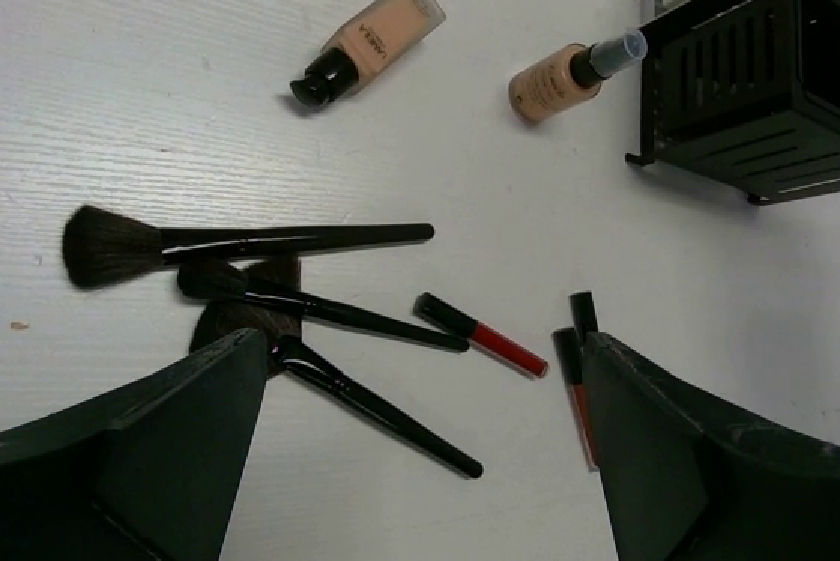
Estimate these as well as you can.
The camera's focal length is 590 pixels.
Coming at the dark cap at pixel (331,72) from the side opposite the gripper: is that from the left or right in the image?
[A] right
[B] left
[B]
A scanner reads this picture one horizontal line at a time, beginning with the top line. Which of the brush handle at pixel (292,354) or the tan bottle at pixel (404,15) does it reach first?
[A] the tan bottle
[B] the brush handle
[A]
